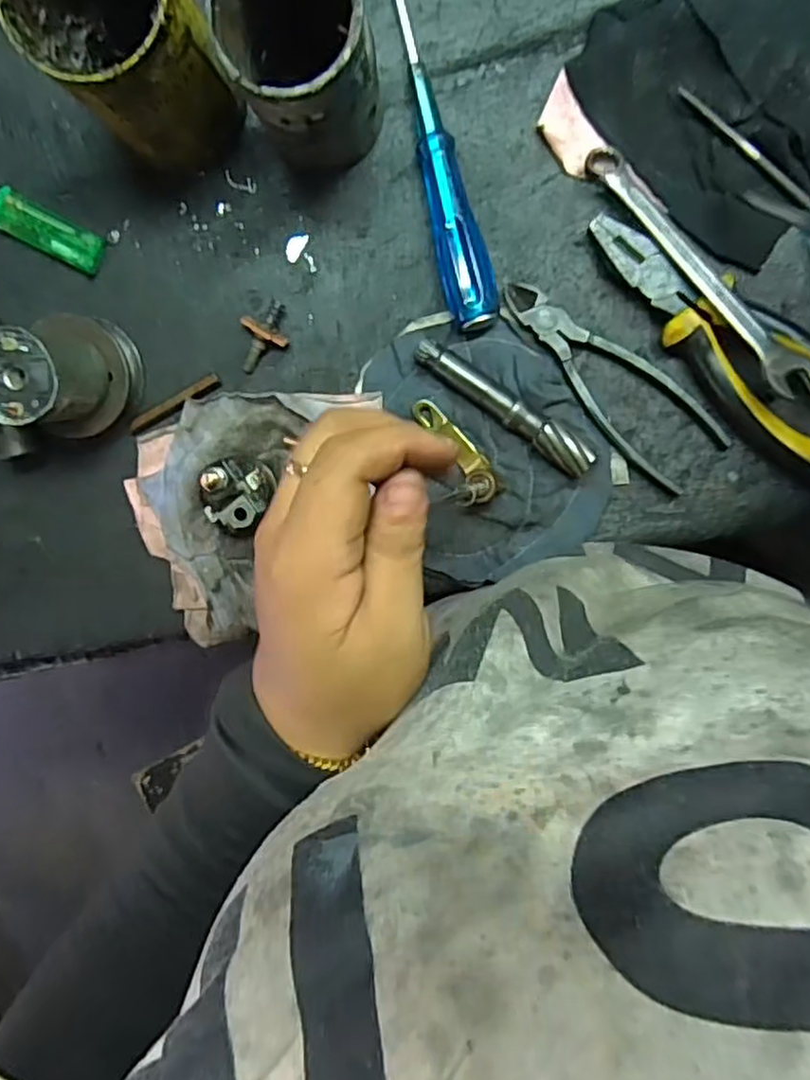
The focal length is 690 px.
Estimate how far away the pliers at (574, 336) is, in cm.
38.9
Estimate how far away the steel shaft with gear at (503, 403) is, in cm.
38.9
